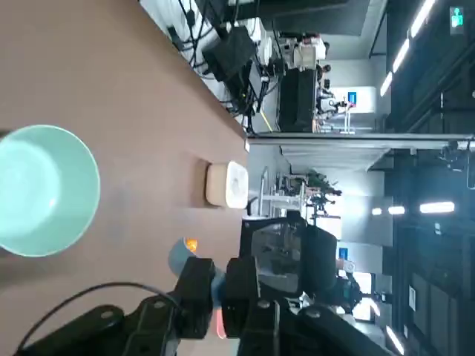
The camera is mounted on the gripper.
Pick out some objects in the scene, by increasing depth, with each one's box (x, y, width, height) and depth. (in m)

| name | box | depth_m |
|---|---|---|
| mint green bowl | [0, 125, 100, 132] | 0.308 |
| beige plastic container | [206, 161, 43, 48] | 0.707 |
| black office chair | [240, 214, 97, 86] | 1.852 |
| green exit sign | [450, 7, 15, 28] | 4.547 |

